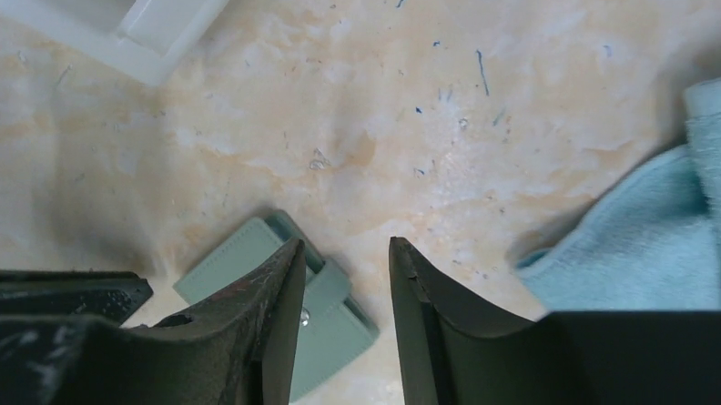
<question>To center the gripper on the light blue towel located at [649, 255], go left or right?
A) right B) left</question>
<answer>A</answer>
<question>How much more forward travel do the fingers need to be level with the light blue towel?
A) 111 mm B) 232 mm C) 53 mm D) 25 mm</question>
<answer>D</answer>
